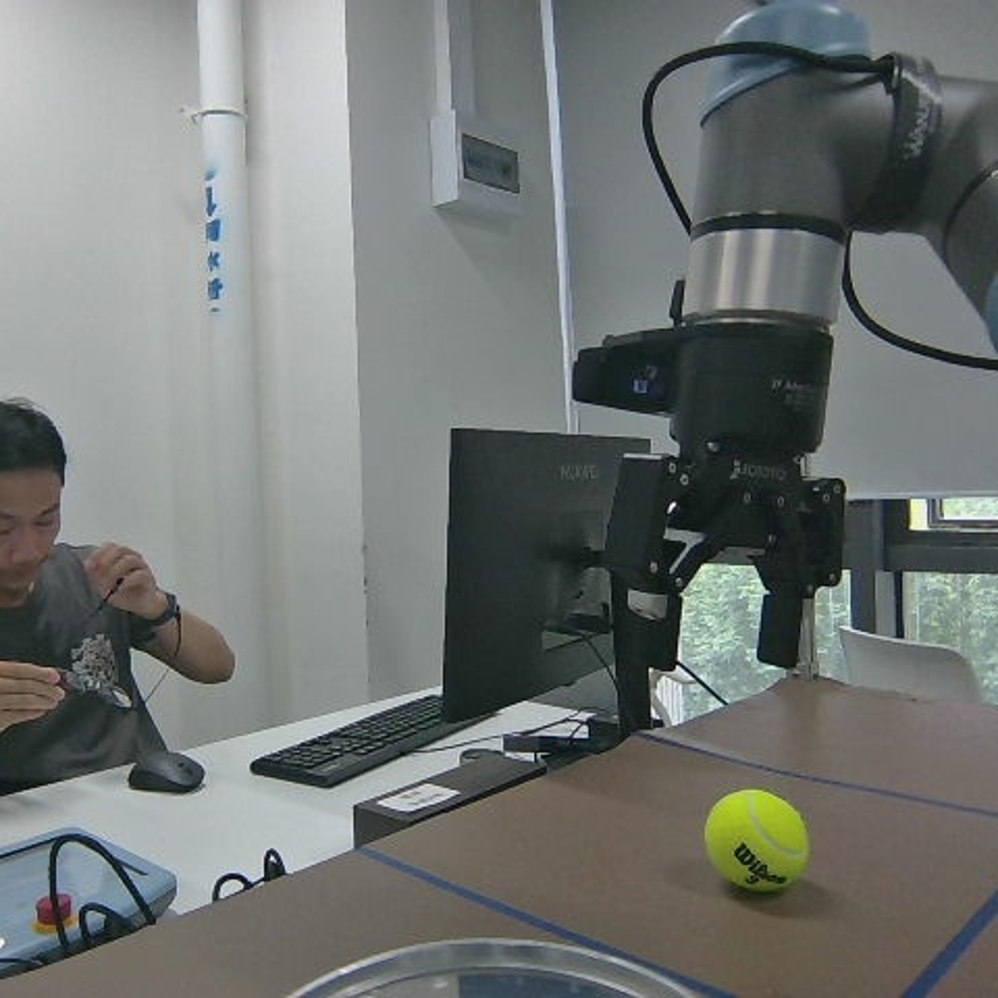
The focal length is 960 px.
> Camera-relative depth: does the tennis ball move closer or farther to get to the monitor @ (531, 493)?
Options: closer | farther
farther
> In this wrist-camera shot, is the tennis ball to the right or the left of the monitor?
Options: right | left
right
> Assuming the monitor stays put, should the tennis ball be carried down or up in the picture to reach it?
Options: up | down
up
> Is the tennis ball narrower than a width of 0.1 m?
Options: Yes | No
Yes
